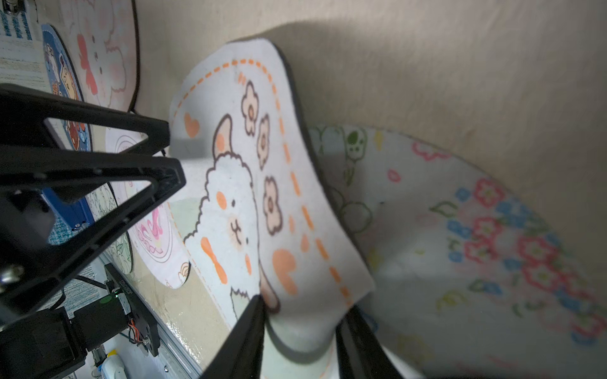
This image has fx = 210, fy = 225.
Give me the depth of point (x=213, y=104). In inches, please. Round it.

5

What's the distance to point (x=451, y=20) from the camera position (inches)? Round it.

2

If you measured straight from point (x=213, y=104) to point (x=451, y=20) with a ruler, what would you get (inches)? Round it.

4

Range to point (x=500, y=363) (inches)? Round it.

3

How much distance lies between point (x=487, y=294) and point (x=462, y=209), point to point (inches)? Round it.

1

